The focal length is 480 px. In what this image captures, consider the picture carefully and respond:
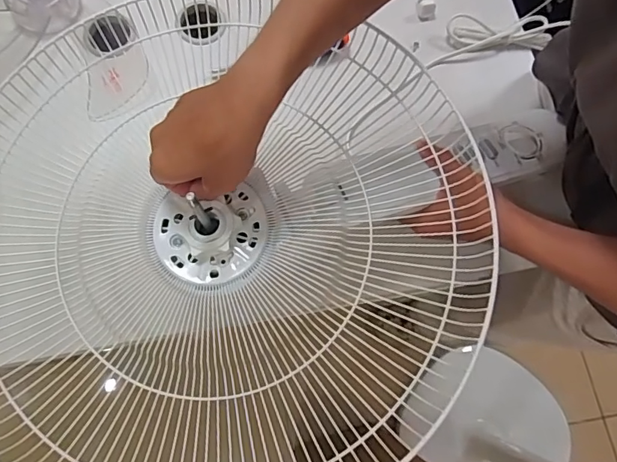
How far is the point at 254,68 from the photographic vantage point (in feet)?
1.05

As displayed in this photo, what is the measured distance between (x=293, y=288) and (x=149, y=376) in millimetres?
136

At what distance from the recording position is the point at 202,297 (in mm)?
404

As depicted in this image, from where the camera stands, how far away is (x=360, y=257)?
0.45 meters

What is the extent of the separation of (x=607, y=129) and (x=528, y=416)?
3.796 ft

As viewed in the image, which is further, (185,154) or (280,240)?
(280,240)

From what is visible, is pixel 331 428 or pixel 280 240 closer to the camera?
pixel 331 428

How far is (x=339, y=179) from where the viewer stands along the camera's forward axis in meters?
0.48

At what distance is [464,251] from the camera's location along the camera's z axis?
18.76 inches

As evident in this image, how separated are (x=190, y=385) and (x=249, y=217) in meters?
0.15

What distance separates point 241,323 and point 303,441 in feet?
0.33

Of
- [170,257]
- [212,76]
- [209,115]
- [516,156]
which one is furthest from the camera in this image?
[212,76]

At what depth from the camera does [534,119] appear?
0.58 metres

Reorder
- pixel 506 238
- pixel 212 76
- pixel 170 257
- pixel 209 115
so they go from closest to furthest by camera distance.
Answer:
pixel 209 115 < pixel 170 257 < pixel 506 238 < pixel 212 76

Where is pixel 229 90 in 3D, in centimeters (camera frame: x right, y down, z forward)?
(-5.6, -9.8, 32.4)

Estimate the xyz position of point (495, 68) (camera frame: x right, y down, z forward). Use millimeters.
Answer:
(252, -225, 672)

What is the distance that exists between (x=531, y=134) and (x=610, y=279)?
204 mm

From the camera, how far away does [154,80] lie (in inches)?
23.65

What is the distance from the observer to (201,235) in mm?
401

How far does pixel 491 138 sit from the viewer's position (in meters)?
0.56

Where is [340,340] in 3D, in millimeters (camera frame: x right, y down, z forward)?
(24, 86, 398)

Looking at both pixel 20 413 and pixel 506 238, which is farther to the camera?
pixel 506 238

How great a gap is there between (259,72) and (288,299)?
18.8cm
